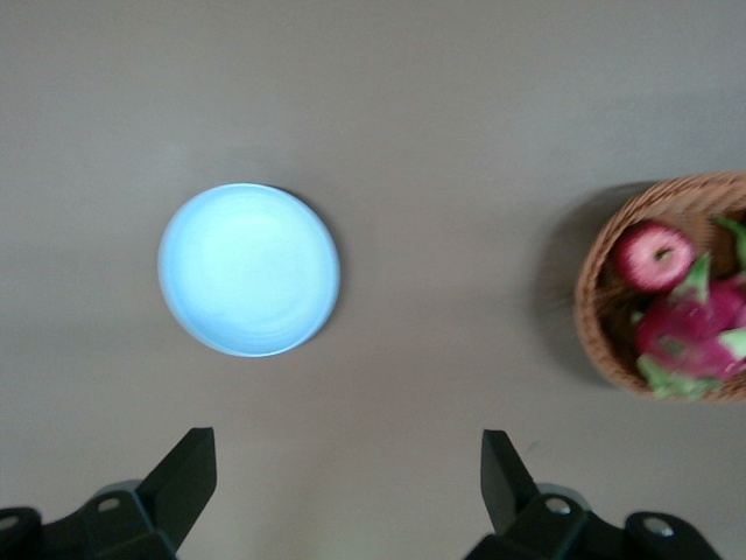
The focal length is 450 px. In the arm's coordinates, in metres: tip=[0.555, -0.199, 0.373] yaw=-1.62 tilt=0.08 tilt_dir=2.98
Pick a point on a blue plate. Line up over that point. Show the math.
Blue plate: pixel (247, 256)
Where the gripper would land: (371, 283)
Gap right in the image ~ -0.142 m
Gap up in the image ~ 0.036 m
Image right, in the arm's axes = (cos(yaw), sin(yaw)) = (cos(-1.62), sin(-1.62)) = (-0.049, -0.999)
Image up, in the arm's axes = (-sin(yaw), cos(yaw)) = (0.999, -0.049)
Move = gap right * image right + gap up * image up = -0.142 * (-0.049, -0.999) + 0.036 * (0.999, -0.049) = (0.043, 0.140) m
New position = tip + move = (0.555, -0.199) + (0.043, 0.140) = (0.598, -0.059) m
Distance to move = sqrt(0.043**2 + 0.140**2) = 0.146 m
Lined up before the move (within 0.02 m)? 0.146 >= 0.02, so no
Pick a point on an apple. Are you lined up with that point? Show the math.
Apple: pixel (654, 253)
Where the gripper would land: (371, 283)
Gap right in the image ~ 0.278 m
Gap up in the image ~ 0.040 m
Image right, in the arm's axes = (cos(yaw), sin(yaw)) = (cos(-1.62), sin(-1.62)) = (-0.049, -0.999)
Image up, in the arm's axes = (-sin(yaw), cos(yaw)) = (0.999, -0.049)
Move = gap right * image right + gap up * image up = 0.278 * (-0.049, -0.999) + 0.040 * (0.999, -0.049) = (0.026, -0.280) m
New position = tip + move = (0.555, -0.199) + (0.026, -0.280) = (0.581, -0.479) m
Distance to move = sqrt(0.026**2 + (-0.280)**2) = 0.281 m
Lined up (within 0.02 m)? 0.281 >= 0.02, so no
